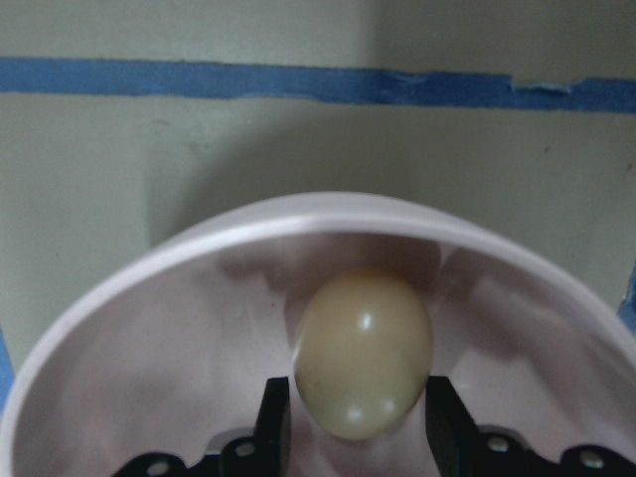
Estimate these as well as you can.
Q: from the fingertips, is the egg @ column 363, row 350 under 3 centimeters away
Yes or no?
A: No.
